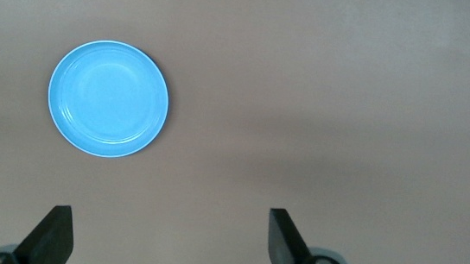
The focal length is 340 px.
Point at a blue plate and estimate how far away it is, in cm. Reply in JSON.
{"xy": [108, 95], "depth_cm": 56.9}
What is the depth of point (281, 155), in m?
0.594
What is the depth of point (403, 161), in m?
0.597
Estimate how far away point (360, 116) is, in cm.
58.5
